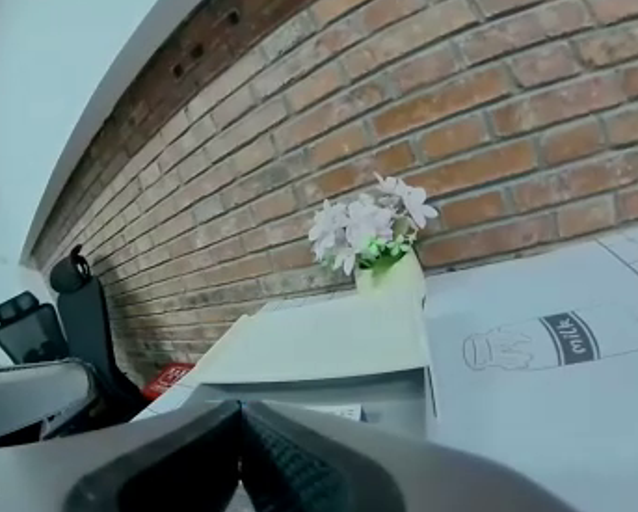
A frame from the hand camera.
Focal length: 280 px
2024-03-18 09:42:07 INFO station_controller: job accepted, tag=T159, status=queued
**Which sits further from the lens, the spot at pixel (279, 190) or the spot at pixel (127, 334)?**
the spot at pixel (127, 334)

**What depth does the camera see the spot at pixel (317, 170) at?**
approximately 54.3 centimeters

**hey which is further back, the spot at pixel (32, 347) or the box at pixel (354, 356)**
the spot at pixel (32, 347)

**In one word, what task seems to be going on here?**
Unclear

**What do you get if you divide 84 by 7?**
12

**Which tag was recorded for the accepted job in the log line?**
T159

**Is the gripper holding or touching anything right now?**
The gripper doesn't appear to be holding anything.

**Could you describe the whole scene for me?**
A gripper reaches toward a pale, open box-like container on a white surface, with white artificial-looking flowers in a light pot behind it. A drawing of a bottle labelled "milk" is on the surface to the right. A brick wall runs across the background, and black office chairs stand on the left.

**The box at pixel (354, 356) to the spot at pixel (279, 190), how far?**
approximately 42.4 centimeters

